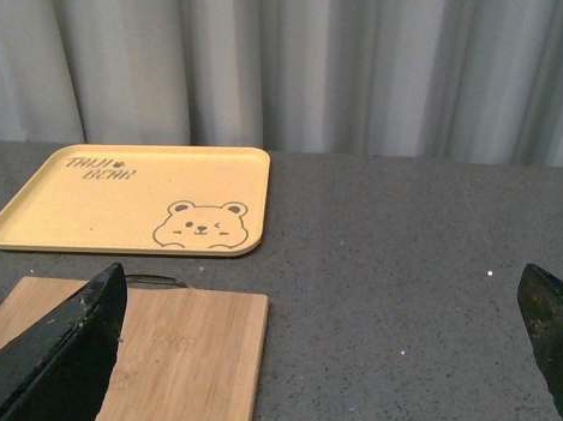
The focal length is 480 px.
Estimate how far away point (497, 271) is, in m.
0.493
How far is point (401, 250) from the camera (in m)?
0.523
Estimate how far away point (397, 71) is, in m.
0.664
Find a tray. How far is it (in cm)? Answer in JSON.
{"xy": [97, 198], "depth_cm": 61.3}
